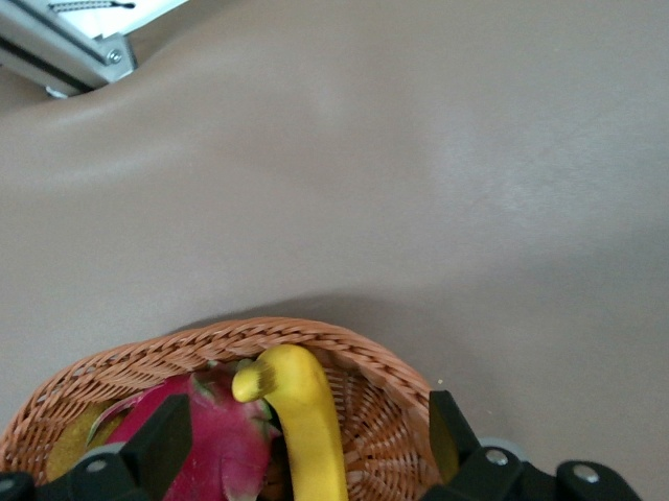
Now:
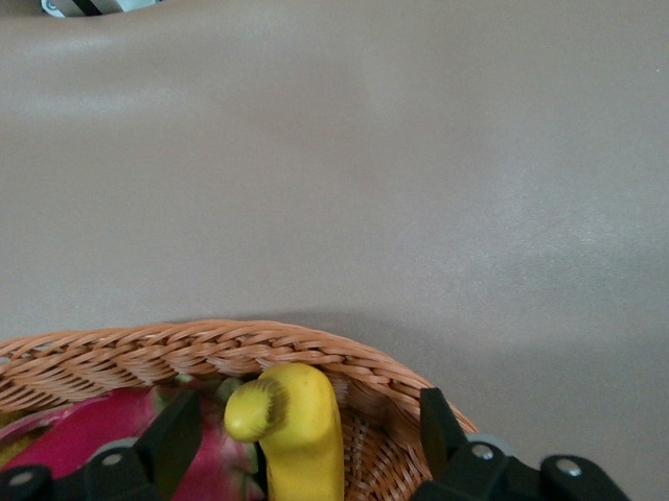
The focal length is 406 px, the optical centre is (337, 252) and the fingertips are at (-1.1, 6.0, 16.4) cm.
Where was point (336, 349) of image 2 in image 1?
[310, 330]
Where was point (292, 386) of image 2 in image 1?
[277, 363]
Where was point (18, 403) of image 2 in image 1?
[107, 395]
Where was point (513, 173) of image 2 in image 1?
[442, 161]
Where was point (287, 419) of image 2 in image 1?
[276, 384]
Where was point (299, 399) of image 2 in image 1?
[284, 370]
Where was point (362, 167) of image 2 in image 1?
[322, 177]
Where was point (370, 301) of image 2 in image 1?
[344, 283]
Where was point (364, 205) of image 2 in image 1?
[328, 207]
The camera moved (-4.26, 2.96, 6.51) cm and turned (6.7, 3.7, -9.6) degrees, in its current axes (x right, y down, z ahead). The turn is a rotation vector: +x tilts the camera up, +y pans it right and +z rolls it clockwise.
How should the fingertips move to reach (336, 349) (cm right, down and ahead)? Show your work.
In image 1: (310, 330)
Lens distortion: small
With the camera's turn undone = (310, 330) rotated by (-6.7, -3.7, 9.6) degrees = (265, 373)
Shift in x = 265 - 336 = -71 px
Pixels from centre = 265 - 337 = -72 px
Depth = (focal length · move right - pixels from centre · move ahead) / shift = (406 · (-4.26) - (-72) · 6.51) / (-71) = (-1729.56 - (-468.72)) / (-71) = -1260.84 / (-71) = 17.8 cm
Right of the camera = (x - centre x) · depth / focal length = (336 - 337) · 17.8 / 406 = 0.0 cm
Down from the camera = (y - centre y) · depth / focal length = (349 - 252) · 17.8 / 406 = 4.3 cm
Offset = (right, down, depth) - fingertips = (0.0, 4.3, 17.8) - (-1.1, 6.0, 16.4) = (1.1, -1.7, 1.4) cm
Between the fingers? no
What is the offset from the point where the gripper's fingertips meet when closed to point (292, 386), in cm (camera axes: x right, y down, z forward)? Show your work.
In image 1: (277, 363)
Lens distortion: small
With the camera's turn undone = (277, 363) rotated by (-6.7, -3.7, 9.6) degrees = (224, 403)
Shift in x = 224 - 292 = -68 px
Pixels from centre = 224 - 337 = -113 px
Depth = (focal length · move right - pixels from centre · move ahead) / shift = (406 · (-4.26) - (-113) · 6.51) / (-68) = (-1729.56 - (-735.63)) / (-68) = -993.93 / (-68) = 14.6 cm
Right of the camera = (x - centre x) · depth / focal length = (292 - 337) · 14.6 / 406 = -1.6 cm
Down from the camera = (y - centre y) · depth / focal length = (386 - 252) · 14.6 / 406 = 4.8 cm
Offset = (right, down, depth) - fingertips = (-1.6, 4.8, 14.6) - (-1.1, 6.0, 16.4) = (-0.5, -1.2, -1.8) cm
Between the fingers? maybe
